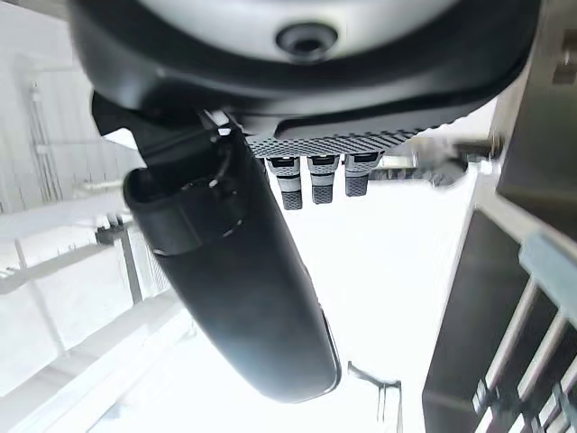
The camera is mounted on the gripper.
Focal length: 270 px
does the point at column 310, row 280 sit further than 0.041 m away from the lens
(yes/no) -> yes
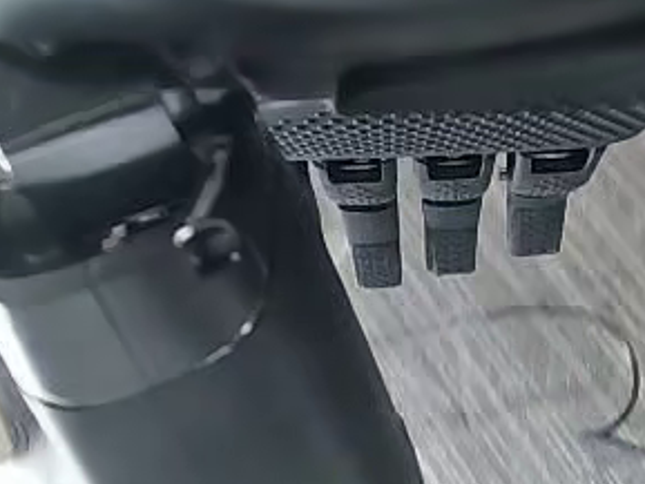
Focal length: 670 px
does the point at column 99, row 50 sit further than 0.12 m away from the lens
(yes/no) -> no
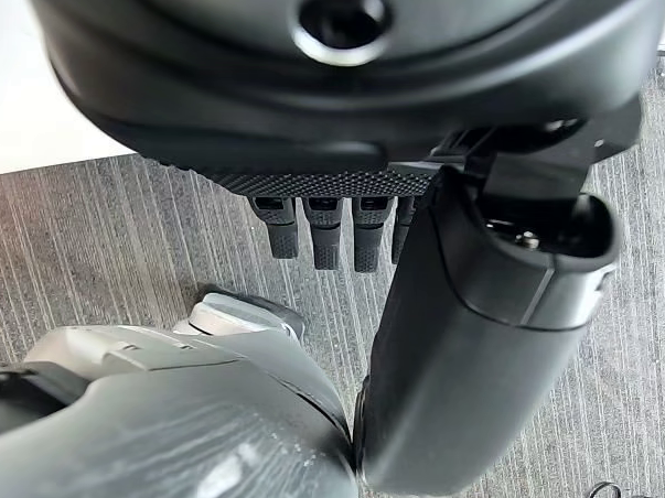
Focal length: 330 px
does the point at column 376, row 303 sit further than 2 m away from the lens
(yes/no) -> no
